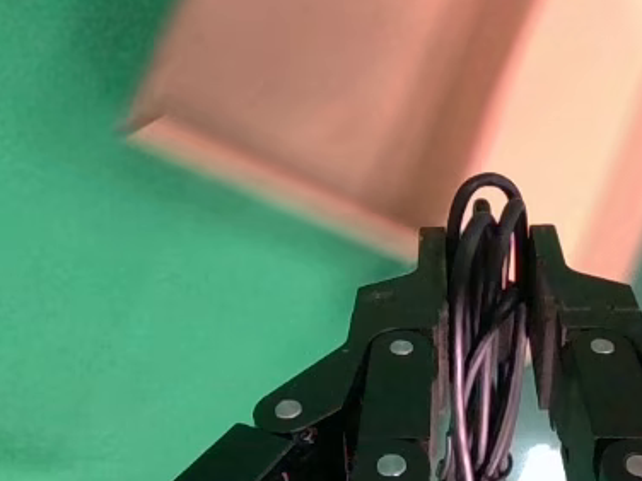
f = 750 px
For this image, determine the depth of the surface at (x=98, y=244). No need to be exact. Write numbers in words.
Answer:
forty-one centimetres
Which is farther away in this picture, the surface at (x=629, y=4) or the surface at (x=31, y=422)?
Answer:
the surface at (x=629, y=4)
What's the camera depth reading for the box at (x=400, y=36)? No need to be exact. Write numbers in words.
Answer:
forty-five centimetres
Depth of the surface at (x=396, y=166) from the viewer? No need to be exact. Write numbers in words.
Answer:
forty-six centimetres
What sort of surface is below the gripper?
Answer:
It is a plain green surface.
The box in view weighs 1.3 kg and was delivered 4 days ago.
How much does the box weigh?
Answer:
The box weighs 1.3 kg.
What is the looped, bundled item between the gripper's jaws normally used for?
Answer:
Carrying power or signals
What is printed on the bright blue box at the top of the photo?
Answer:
The box isn't bright blue but pinkish-brown, and no printing can be seen on it.
